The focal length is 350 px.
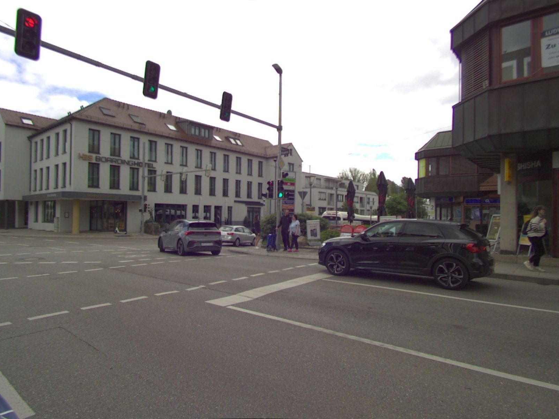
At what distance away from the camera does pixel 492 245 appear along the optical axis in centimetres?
721

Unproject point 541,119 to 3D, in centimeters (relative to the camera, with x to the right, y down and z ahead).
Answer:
(687, -231, 970)

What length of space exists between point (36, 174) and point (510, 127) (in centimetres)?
4436

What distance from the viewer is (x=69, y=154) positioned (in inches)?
1240

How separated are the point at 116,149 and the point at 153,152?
4384mm

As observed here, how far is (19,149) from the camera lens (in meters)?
37.8

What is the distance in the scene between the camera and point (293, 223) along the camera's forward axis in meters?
15.0

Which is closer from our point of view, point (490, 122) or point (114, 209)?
point (490, 122)

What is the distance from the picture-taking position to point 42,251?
14.5m

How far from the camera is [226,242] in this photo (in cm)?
1430

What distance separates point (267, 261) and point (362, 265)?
422 centimetres

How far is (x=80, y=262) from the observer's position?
36.0 ft

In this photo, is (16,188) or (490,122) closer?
(490,122)

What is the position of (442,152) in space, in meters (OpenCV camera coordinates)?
(14.44, -4.96, 32.17)

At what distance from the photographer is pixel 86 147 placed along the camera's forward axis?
3177 centimetres

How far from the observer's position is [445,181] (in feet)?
105

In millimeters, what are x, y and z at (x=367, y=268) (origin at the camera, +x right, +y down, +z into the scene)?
(2112, 1383, 8596)

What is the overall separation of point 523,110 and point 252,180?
137 ft

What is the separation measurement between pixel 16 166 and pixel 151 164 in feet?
52.0

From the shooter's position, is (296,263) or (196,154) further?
(196,154)

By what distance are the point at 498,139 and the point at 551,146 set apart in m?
1.49

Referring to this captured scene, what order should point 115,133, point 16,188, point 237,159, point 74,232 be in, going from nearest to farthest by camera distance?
point 74,232 < point 115,133 < point 16,188 < point 237,159

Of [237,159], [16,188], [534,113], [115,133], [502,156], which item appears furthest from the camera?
[237,159]
